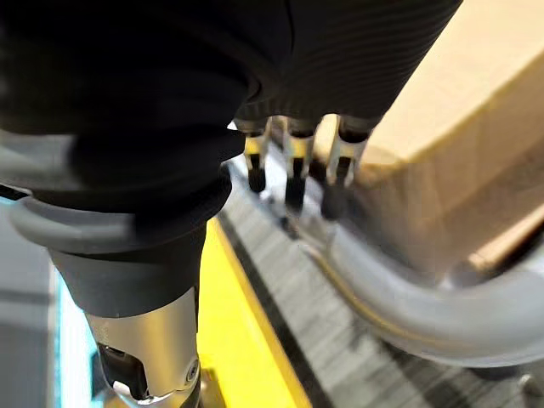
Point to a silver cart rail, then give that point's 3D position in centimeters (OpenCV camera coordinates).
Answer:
(408, 297), at (6.3, 3.7, 11.5)

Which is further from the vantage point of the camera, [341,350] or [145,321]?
[341,350]

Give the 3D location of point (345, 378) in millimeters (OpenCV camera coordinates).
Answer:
(162, 335, 530)

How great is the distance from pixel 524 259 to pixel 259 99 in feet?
0.46

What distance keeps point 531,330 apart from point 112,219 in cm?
12.7

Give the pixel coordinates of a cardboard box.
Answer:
[450,144]

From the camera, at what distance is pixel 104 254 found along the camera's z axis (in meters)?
0.05

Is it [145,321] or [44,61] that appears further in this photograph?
[145,321]

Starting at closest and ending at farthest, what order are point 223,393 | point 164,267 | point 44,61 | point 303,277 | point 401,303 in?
1. point 44,61
2. point 164,267
3. point 401,303
4. point 223,393
5. point 303,277

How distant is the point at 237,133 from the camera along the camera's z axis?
2.44 inches

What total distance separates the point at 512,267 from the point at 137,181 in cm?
14.5

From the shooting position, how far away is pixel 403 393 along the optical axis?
47.4 centimetres

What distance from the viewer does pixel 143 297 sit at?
0.06m

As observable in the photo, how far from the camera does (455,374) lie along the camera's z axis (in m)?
0.44

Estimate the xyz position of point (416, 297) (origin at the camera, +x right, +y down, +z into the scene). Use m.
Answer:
(0.066, 0.036, 0.113)

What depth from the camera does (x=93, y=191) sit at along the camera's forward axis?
0.148 ft

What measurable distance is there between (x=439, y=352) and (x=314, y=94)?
0.11 m

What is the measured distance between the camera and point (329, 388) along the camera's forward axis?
54.0cm

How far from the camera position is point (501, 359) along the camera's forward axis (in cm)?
9.2
